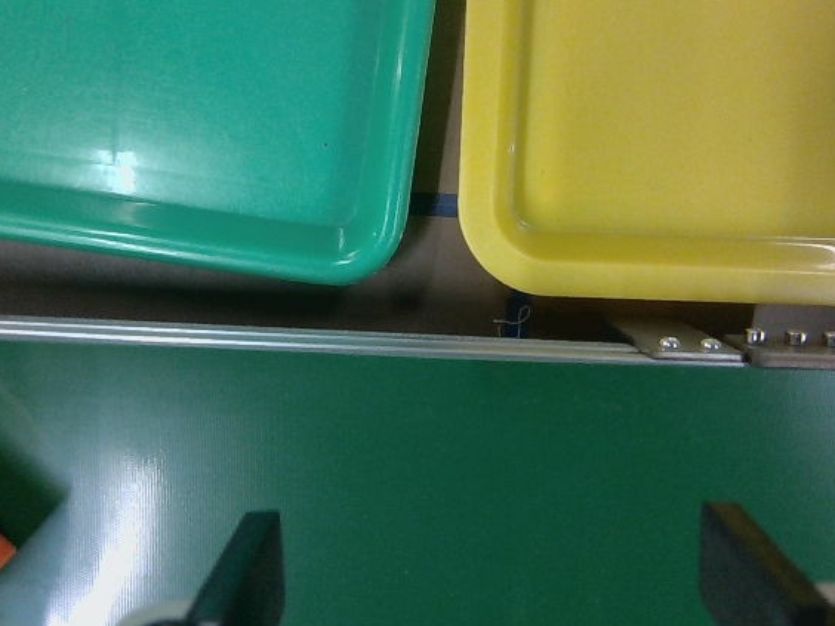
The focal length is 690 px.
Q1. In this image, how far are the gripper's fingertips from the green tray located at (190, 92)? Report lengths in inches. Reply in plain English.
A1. About 8.4in from the green tray located at (190, 92).

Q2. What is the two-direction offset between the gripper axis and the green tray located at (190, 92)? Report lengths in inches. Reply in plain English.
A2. Move 4.5in left and 4.7in up.

